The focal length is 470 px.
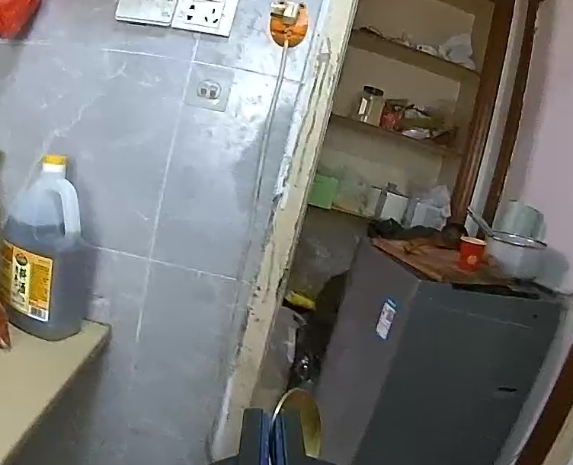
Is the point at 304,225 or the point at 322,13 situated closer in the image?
the point at 322,13

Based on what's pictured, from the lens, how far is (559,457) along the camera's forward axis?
80.0cm

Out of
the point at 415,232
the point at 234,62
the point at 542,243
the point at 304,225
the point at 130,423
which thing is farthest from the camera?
the point at 304,225

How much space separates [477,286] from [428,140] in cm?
102.1

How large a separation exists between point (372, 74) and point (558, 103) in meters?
0.831

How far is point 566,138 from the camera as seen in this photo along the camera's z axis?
1.343 metres

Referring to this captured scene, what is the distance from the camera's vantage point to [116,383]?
0.702 m

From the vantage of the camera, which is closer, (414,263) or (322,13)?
(322,13)

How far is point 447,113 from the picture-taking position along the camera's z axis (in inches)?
77.67

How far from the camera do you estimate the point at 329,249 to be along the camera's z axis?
198.2 cm

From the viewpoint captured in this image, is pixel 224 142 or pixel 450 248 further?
pixel 450 248

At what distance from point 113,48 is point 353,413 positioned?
1.087 meters

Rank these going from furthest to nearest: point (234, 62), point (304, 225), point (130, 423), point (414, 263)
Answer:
point (304, 225), point (414, 263), point (130, 423), point (234, 62)

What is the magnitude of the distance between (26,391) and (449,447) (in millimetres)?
1130

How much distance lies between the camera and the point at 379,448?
1147 mm

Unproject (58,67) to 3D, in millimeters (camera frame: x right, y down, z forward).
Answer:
(-334, -259, 616)

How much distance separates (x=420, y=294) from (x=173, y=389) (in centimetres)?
62.2

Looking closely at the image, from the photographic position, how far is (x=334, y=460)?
1267 mm

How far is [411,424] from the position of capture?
1.137m

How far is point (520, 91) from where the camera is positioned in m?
1.686

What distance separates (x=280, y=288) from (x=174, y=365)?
208 millimetres

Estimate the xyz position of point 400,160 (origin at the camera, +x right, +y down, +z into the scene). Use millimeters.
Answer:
(501, -328, 2031)

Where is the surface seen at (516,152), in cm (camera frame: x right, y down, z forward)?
(89.9, -34.0, 168.3)
